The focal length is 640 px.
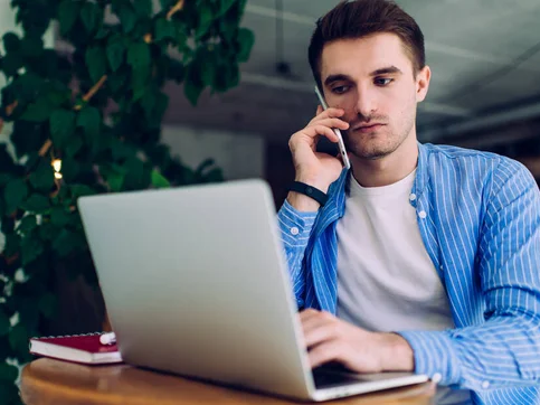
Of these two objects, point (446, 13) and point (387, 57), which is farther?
point (446, 13)

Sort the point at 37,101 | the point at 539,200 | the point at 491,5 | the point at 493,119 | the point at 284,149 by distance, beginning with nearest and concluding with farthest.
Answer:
the point at 539,200 < the point at 37,101 < the point at 491,5 < the point at 493,119 < the point at 284,149

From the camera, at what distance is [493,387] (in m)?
0.91

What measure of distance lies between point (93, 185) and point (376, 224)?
3.71 ft

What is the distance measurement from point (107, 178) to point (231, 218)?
1.45 metres

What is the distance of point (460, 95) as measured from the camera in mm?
7900

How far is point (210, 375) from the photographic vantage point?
0.83 meters

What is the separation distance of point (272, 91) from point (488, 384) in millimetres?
7323

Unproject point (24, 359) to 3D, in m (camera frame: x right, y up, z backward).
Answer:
(-0.79, -0.51, -2.06)

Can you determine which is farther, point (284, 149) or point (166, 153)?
point (284, 149)

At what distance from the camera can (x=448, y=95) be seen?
7.90 m

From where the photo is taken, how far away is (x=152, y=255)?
0.79m

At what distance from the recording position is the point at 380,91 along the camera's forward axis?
136 centimetres

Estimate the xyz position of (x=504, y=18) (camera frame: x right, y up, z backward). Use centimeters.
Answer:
(191, 150, -533)

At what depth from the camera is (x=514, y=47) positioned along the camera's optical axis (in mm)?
6113

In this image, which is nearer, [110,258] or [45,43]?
[110,258]

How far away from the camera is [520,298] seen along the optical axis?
101 cm

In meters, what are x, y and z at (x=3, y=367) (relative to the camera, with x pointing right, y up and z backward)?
(-0.85, -0.52, -2.02)

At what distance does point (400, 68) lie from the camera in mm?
1372

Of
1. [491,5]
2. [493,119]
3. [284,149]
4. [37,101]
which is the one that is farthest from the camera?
[284,149]

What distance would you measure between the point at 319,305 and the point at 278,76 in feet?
20.4

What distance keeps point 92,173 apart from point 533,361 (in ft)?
5.23

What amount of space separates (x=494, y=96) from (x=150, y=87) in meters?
6.71
